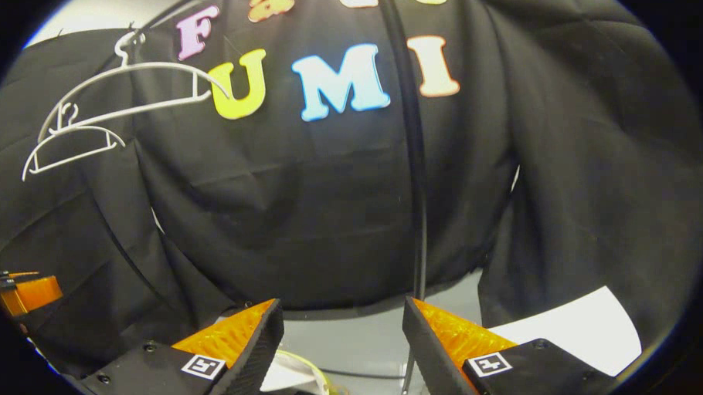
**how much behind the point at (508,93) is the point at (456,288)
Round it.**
51cm

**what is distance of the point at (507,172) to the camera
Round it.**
90cm

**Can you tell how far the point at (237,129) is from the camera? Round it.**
91cm

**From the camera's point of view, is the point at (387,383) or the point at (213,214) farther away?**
The point at (213,214)

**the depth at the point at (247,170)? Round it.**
95cm

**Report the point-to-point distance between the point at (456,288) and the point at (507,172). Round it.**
79cm

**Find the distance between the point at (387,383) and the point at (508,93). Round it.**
143cm

